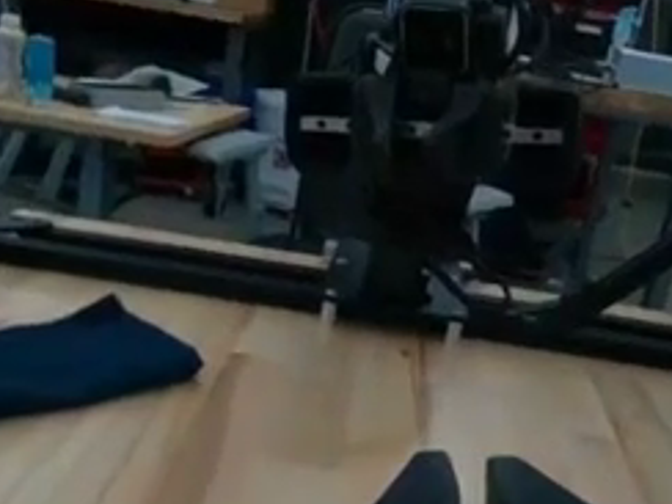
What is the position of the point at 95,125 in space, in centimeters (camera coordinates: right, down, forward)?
(-53.4, -27.6, 206.5)

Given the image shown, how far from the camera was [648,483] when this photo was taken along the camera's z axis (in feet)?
1.766

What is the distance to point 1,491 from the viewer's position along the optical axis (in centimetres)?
43.9

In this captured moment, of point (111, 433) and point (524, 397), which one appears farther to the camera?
point (524, 397)

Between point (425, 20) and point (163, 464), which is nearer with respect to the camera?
point (163, 464)

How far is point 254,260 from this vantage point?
2.738 ft

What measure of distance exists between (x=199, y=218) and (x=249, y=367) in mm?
3031

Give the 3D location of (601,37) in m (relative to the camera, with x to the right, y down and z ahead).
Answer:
(0.887, -0.708, 3.008)

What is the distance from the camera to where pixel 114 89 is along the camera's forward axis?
2.321 m

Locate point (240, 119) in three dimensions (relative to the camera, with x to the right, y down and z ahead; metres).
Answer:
(-0.249, -0.345, 2.453)

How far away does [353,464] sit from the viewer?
0.512 meters

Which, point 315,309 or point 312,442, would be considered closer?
point 312,442

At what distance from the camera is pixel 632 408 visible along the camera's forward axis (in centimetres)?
65.5

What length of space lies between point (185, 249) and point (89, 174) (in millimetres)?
1650

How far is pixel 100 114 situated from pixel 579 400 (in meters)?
1.727

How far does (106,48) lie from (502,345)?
138.30 inches

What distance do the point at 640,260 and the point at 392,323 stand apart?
0.216 meters

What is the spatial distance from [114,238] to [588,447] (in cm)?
48.7

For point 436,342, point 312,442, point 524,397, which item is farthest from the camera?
point 436,342

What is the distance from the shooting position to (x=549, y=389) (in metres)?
0.669

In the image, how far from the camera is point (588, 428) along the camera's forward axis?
1.996 ft

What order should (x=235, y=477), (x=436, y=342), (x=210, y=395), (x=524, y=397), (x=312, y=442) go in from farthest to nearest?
1. (x=436, y=342)
2. (x=524, y=397)
3. (x=210, y=395)
4. (x=312, y=442)
5. (x=235, y=477)

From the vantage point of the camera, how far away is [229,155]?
2.179 m
